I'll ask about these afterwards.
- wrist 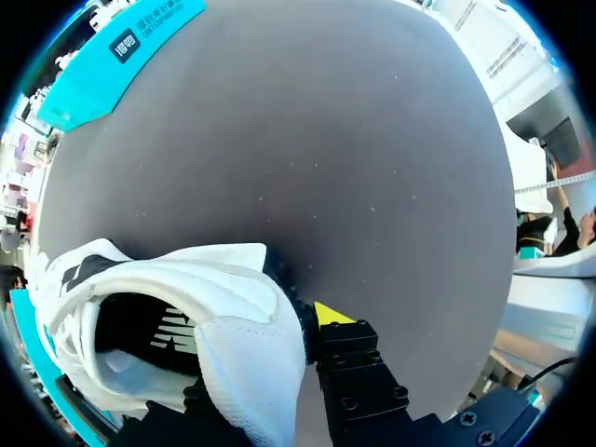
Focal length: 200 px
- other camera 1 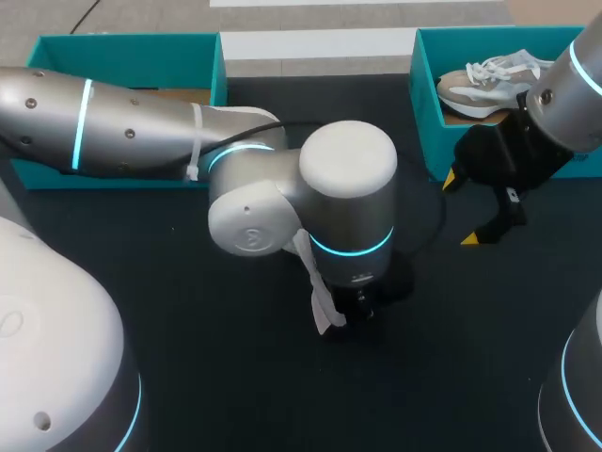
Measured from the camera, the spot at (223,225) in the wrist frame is 14.9 cm away.
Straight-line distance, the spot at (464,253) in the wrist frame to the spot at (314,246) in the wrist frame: 16.2 cm.
